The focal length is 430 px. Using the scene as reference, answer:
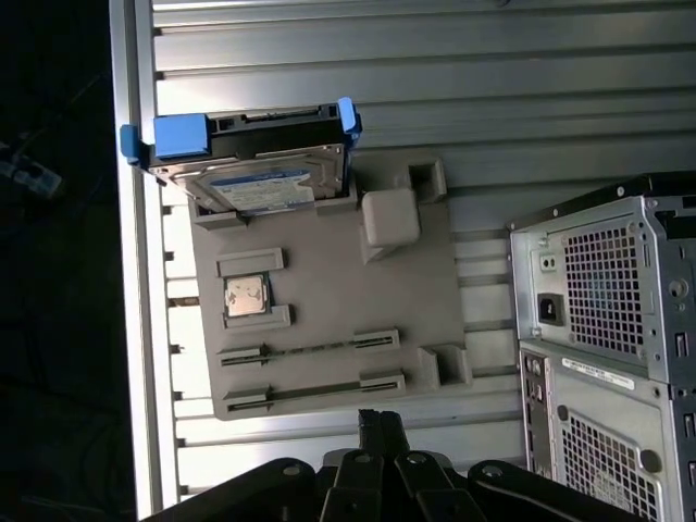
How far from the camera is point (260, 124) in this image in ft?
0.717

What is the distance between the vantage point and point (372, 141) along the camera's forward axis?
1.237ft

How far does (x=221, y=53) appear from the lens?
1.233 feet

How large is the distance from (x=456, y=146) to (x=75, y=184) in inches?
46.05

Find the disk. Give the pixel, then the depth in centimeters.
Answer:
(256, 173), 24.3 centimeters

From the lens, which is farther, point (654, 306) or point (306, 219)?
point (306, 219)

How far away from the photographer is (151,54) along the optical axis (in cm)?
37.4

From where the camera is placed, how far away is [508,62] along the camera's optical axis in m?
0.383

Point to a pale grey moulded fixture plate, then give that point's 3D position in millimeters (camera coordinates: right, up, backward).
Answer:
(325, 315), at (-19, -41, -363)

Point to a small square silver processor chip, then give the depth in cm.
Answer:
(245, 294), 35.3 cm

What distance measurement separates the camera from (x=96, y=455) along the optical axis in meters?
1.153

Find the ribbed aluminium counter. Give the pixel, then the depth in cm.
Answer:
(435, 66), 38.1 cm

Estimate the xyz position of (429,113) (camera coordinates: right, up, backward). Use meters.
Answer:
(0.072, 0.136, -0.379)

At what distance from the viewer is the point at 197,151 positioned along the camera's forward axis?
21.2 centimetres

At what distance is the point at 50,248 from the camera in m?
1.160

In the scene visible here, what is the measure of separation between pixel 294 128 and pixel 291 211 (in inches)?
5.91

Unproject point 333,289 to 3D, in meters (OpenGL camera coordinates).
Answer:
(-0.012, -0.019, -0.364)

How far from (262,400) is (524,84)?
35.4cm

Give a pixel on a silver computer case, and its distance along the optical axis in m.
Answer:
(609,326), 0.264 m

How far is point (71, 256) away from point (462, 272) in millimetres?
1165

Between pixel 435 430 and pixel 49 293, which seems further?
pixel 49 293

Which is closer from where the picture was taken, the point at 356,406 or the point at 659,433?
the point at 659,433
